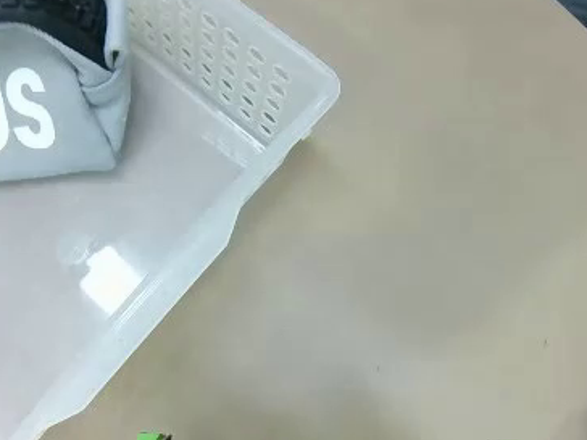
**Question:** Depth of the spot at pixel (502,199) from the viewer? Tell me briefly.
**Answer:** The spot at pixel (502,199) sits 10.5 in from the camera.

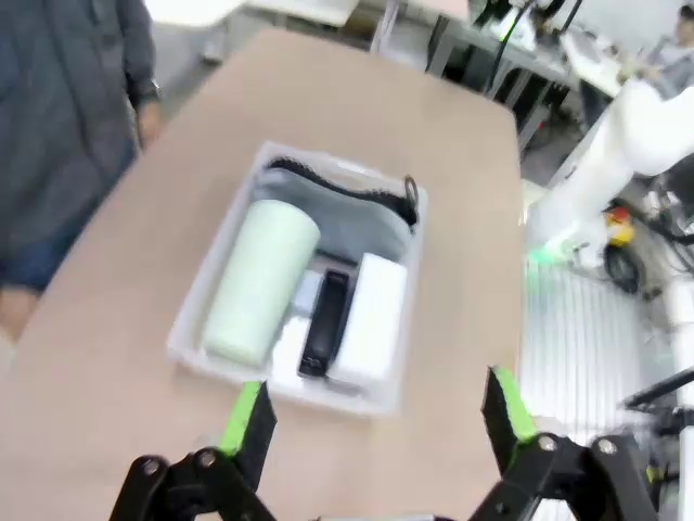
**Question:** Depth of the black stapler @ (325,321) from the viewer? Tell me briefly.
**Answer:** The black stapler @ (325,321) sits 16.3 in from the camera.

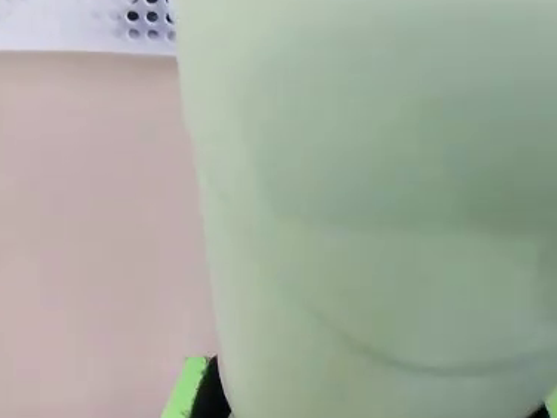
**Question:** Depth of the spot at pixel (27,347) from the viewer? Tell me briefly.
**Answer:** The spot at pixel (27,347) sits 6.7 in from the camera.

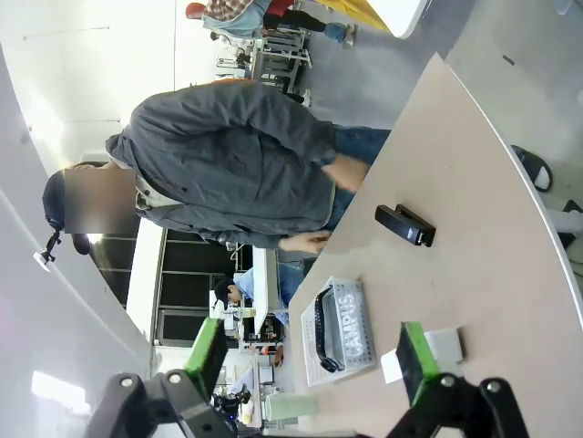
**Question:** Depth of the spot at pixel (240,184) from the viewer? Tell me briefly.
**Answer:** The spot at pixel (240,184) sits 35.0 in from the camera.

